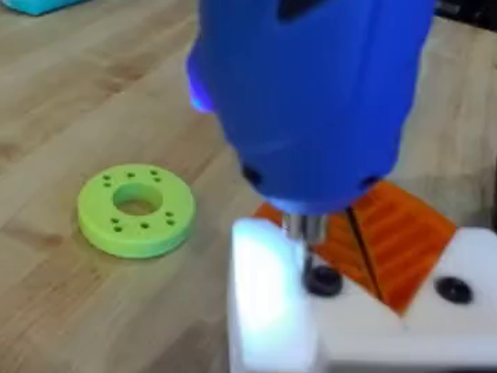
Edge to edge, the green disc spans 9 cm.
